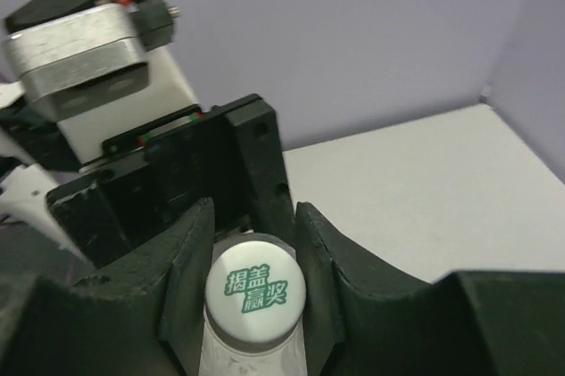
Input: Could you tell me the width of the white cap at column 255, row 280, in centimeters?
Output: 2.9 centimeters.
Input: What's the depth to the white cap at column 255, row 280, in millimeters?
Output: 112 millimeters.
